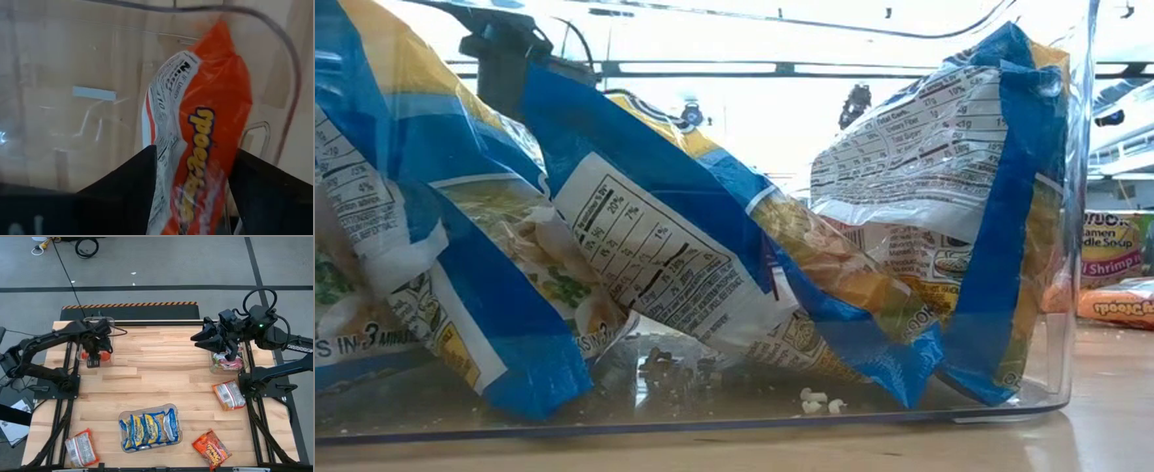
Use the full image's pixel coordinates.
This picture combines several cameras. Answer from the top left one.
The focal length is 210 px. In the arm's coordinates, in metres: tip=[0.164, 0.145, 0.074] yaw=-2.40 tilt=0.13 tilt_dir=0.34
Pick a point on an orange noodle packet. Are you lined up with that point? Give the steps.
Orange noodle packet: at (193, 136)
Where the gripper would land: (195, 156)
Gap right in the picture ≈ -0.001 m
Gap up in the picture ≈ 0.017 m
Picture right, in the arm's axes = (cos(yaw), sin(yaw)) = (cos(-2.40), sin(-2.40)) = (-0.737, -0.675)
Picture up, in the arm's axes = (-sin(yaw), cos(yaw)) = (0.675, -0.737)
Move = gap right × picture right + gap up × picture up = -0.001 × (-0.737, -0.675) + 0.017 × (0.675, -0.737) = (0.012, -0.012) m
New position = tip + move = (0.164, 0.145) + (0.012, -0.012) = (0.176, 0.133) m
Distance to move = √(0.012² + (-0.012)²) = 0.017 m
Lined up (within 0.02 m)? 0.017 < 0.02, so yes
